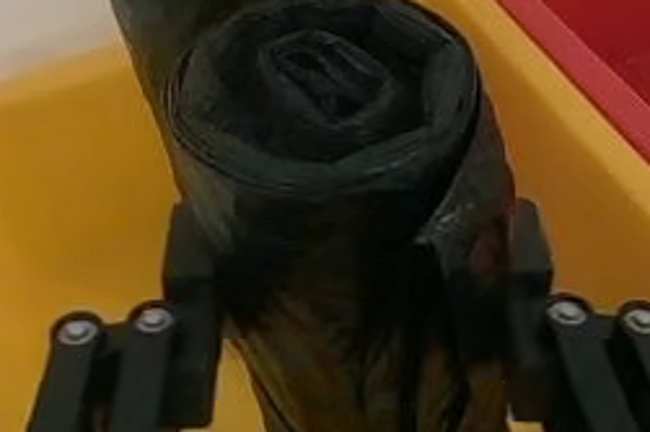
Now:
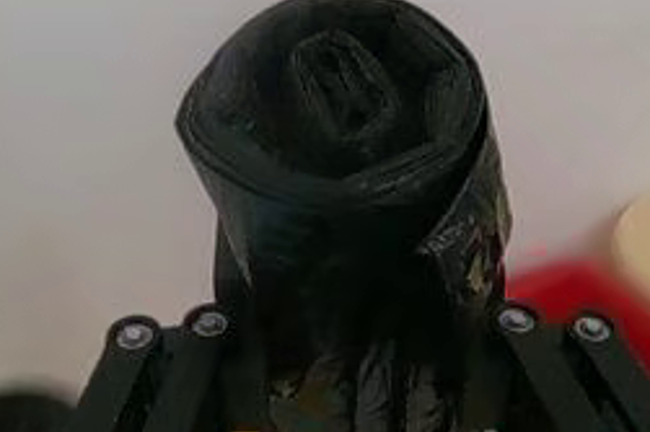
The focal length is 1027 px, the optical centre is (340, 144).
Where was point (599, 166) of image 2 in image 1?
out of view
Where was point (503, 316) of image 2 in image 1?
on the gripper
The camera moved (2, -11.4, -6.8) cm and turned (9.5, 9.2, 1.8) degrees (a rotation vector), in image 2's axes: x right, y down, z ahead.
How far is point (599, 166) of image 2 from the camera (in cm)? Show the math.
Match in image 1: out of view, so can't triangulate
Estimated depth ≈ 49.1 cm
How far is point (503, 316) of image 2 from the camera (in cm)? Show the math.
Match in image 1: it moves with the camera, so can't triangulate
Estimated depth ≈ 15.5 cm
